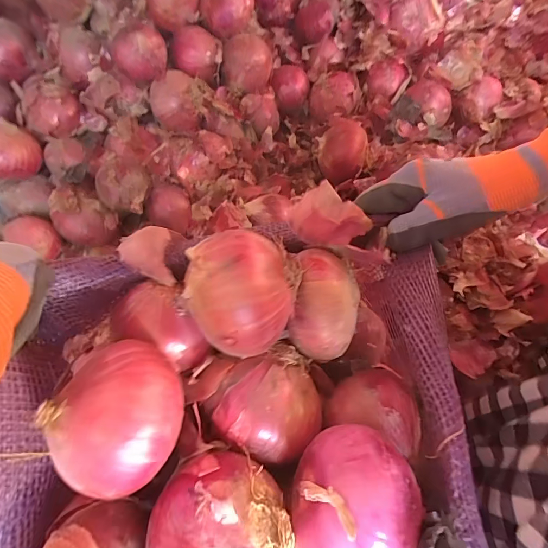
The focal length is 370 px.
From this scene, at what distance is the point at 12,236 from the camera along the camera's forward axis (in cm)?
47.2

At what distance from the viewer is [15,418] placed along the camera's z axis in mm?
200

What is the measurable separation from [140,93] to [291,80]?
0.237 metres

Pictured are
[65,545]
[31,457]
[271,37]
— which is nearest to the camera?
[65,545]

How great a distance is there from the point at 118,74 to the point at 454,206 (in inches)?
18.87

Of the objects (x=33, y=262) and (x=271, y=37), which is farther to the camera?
(x=271, y=37)

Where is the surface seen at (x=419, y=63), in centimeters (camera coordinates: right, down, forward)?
(23.5, -34.0, 59.5)

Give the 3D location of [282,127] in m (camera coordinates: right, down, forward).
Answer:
(0.014, -0.245, 0.615)

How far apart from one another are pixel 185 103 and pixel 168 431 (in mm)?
458

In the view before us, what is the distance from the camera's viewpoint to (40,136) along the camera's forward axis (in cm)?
51.5

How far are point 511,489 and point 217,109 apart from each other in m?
0.545

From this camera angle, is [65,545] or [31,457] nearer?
[65,545]

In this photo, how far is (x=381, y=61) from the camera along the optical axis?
59.7 cm

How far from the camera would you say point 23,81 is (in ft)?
1.706

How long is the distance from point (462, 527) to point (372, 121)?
0.548 meters

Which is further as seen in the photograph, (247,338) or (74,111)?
(74,111)

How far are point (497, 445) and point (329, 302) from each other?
0.146 metres

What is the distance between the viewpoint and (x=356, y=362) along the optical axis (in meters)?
0.298

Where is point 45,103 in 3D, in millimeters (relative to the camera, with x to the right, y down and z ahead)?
(-295, -219, 475)

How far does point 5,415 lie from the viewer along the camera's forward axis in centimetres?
19.7

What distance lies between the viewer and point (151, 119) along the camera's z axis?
0.541 meters

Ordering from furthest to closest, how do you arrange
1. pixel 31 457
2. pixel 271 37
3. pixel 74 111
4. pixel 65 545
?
pixel 271 37 → pixel 74 111 → pixel 31 457 → pixel 65 545

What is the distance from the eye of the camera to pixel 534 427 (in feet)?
0.667
